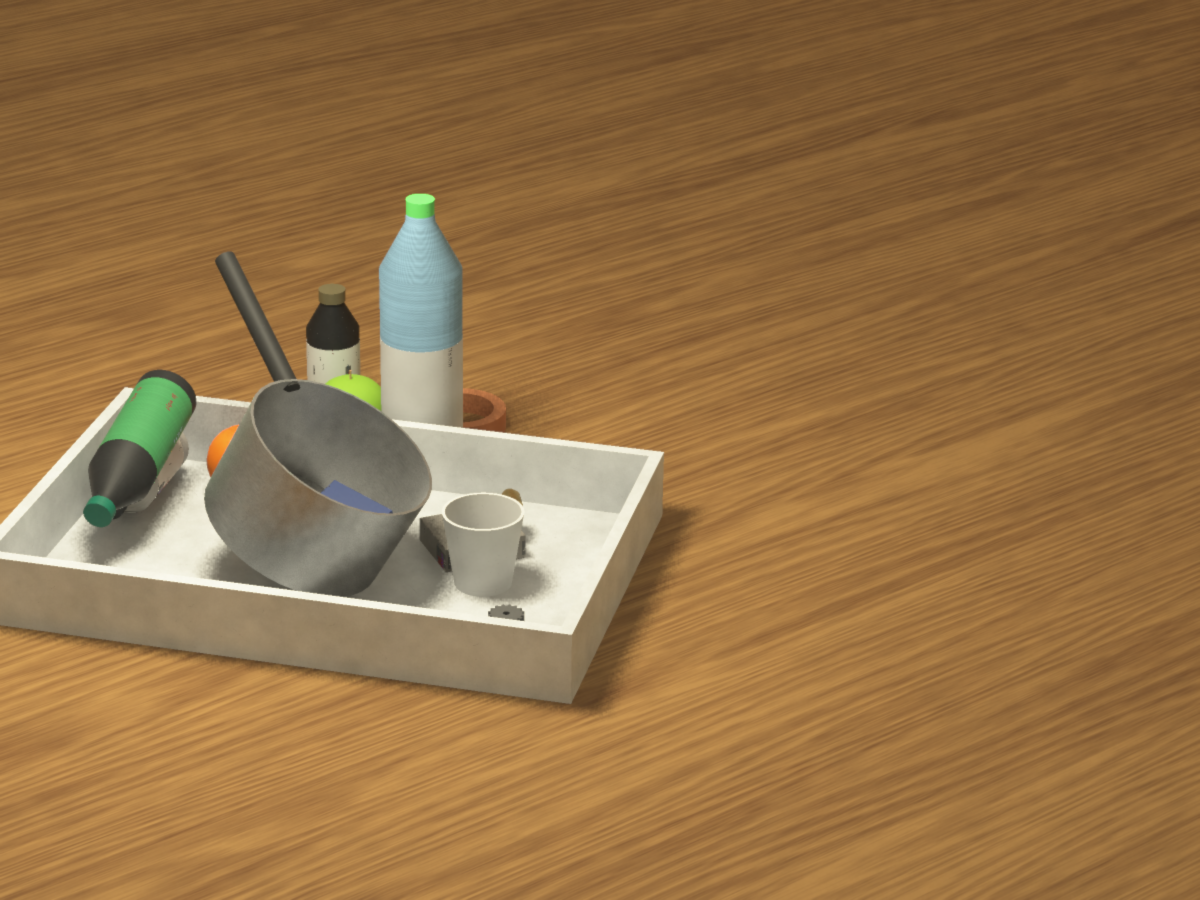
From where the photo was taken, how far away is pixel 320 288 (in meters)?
3.377

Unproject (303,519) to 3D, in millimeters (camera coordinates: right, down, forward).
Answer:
(-287, 67, 2957)

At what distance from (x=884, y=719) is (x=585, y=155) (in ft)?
4.951

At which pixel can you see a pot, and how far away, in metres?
(320, 454), 3.145 metres

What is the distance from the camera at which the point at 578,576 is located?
310.0 centimetres

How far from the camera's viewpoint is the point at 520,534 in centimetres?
312.2

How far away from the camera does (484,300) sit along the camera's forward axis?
12.260ft

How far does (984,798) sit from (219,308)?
1343mm

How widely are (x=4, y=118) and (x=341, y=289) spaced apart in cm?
110.2

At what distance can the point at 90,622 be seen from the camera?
9.746 feet

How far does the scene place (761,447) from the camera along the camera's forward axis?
3382 millimetres

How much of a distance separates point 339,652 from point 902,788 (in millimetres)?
558

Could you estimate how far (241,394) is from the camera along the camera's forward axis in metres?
3.483

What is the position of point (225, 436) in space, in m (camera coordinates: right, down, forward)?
(-0.394, -0.014, 3.212)

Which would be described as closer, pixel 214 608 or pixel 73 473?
pixel 214 608

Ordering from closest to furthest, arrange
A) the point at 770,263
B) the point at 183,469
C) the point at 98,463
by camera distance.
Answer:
the point at 98,463 → the point at 183,469 → the point at 770,263

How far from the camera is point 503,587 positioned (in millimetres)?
3063

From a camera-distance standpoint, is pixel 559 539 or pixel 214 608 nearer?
pixel 214 608
